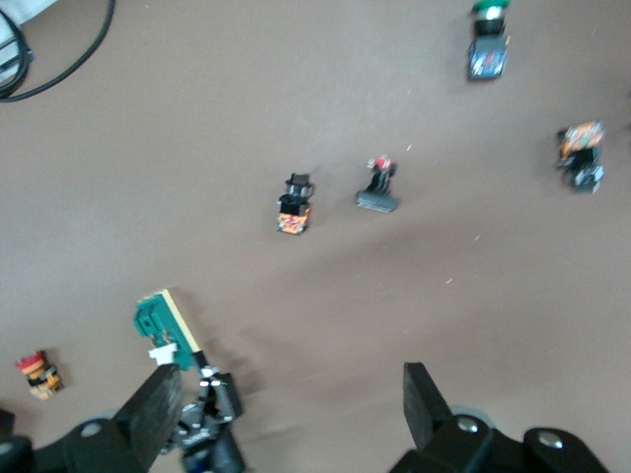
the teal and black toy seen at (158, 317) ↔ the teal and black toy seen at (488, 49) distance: 54 centimetres
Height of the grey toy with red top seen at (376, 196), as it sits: 3 centimetres
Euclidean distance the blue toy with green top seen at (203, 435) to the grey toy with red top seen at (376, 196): 40 centimetres
